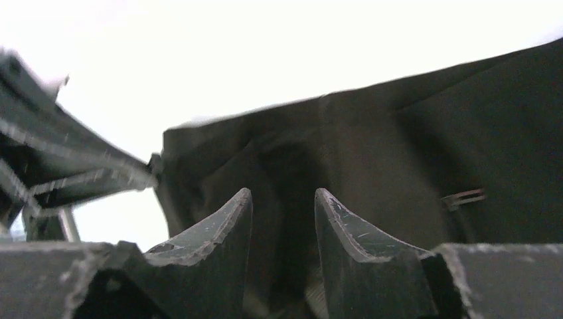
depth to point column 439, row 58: 10 inches
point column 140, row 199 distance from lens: 15 inches
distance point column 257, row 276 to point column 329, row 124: 7 inches
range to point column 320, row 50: 12 inches
